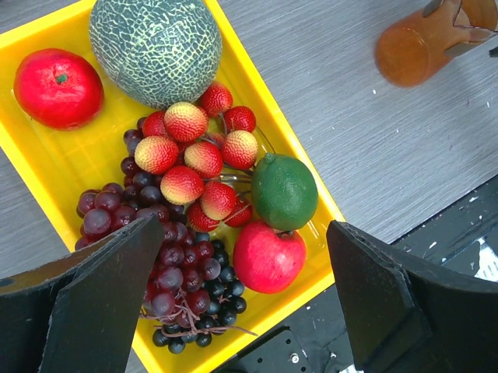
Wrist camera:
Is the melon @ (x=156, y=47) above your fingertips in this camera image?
Yes.
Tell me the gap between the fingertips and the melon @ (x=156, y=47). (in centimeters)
About 17.8 cm.
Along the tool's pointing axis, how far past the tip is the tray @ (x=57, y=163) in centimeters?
About 14.9 cm.
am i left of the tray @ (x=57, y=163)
No.
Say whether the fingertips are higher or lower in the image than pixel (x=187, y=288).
Higher.
